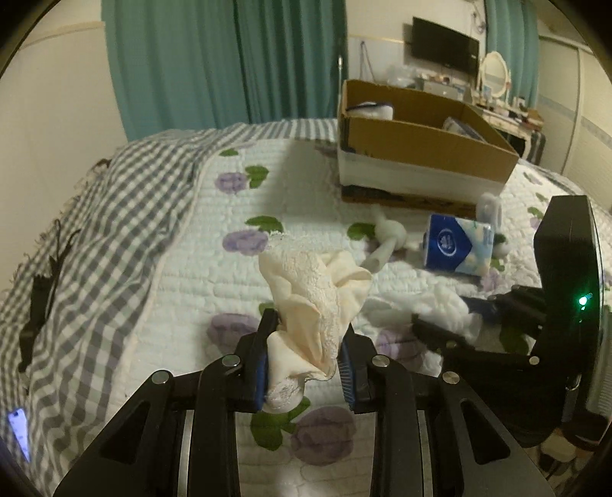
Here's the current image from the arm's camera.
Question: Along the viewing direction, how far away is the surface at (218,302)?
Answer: 18.1 cm

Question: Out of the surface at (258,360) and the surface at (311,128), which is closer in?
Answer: the surface at (258,360)

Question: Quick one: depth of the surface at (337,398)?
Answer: 14.0 cm

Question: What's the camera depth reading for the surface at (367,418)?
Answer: 12.9 cm

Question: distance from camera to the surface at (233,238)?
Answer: 23.1 cm

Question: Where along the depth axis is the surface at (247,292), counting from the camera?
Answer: 19.2 cm

